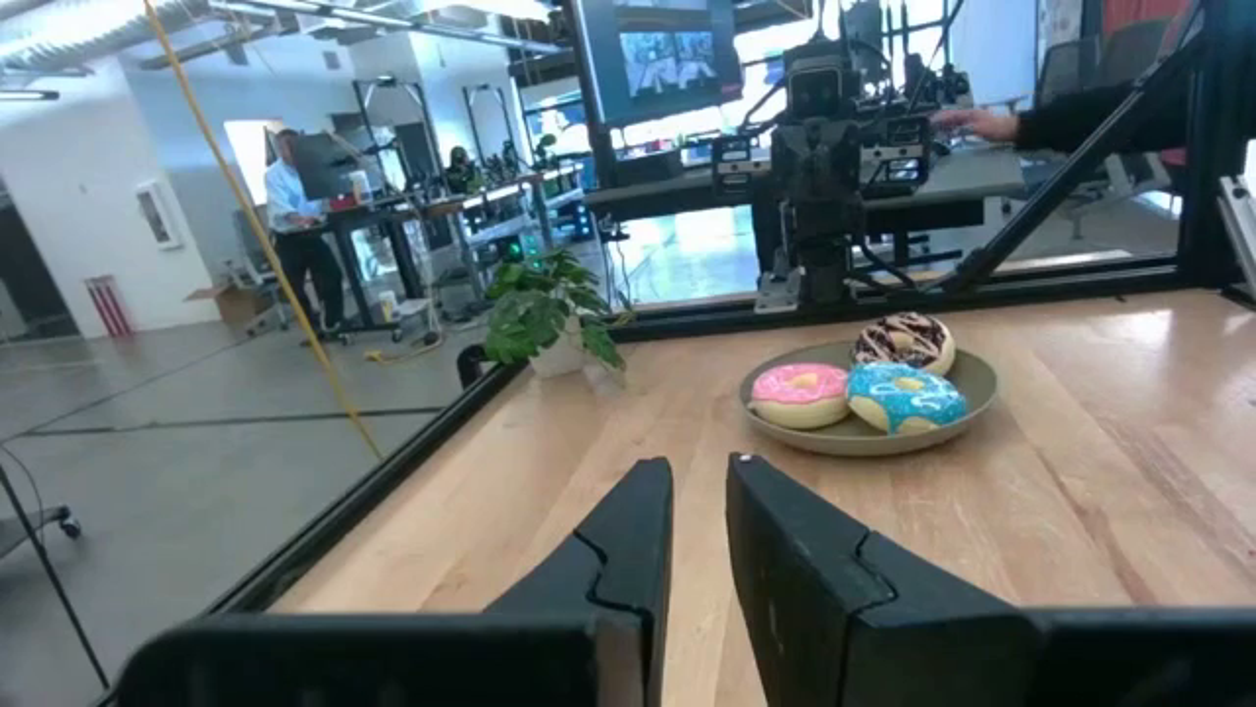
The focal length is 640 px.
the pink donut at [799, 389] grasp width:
7.0 cm
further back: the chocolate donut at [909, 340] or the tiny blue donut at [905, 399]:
the chocolate donut
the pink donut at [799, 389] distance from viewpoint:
50.0 cm
